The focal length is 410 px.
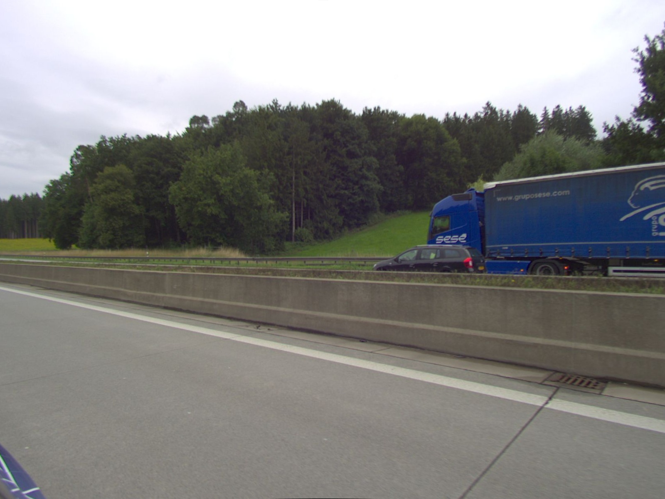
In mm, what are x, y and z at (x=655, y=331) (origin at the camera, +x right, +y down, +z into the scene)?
(3546, 875, 4623)

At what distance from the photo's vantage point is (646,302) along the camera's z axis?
15.5ft

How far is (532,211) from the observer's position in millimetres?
17223

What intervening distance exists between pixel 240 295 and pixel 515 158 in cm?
3403

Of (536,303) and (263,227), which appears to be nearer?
(536,303)

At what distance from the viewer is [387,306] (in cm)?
679

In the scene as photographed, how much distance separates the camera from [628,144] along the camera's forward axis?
90.9ft

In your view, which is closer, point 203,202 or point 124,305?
point 124,305

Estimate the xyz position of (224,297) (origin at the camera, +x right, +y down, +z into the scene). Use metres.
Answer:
(-2.54, 1.09, 9.67)

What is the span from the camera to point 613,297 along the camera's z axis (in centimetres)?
488

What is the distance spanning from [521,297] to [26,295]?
1699 cm

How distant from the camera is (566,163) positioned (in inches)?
1266

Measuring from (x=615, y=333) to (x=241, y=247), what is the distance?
56.8 m

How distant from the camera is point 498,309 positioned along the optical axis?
5696mm

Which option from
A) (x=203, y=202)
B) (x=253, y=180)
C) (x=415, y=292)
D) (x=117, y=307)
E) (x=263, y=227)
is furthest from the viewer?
(x=263, y=227)

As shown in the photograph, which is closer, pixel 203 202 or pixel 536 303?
pixel 536 303

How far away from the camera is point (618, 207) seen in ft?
47.8

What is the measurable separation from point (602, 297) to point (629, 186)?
11969mm

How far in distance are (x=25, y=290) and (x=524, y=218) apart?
2064 centimetres

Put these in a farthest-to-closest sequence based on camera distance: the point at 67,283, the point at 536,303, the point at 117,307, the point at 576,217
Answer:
the point at 67,283 → the point at 576,217 → the point at 117,307 → the point at 536,303

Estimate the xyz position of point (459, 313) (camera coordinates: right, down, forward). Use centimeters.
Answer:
(183, 90, 603)

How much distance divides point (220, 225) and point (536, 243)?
1824 inches

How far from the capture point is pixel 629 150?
26.6 meters
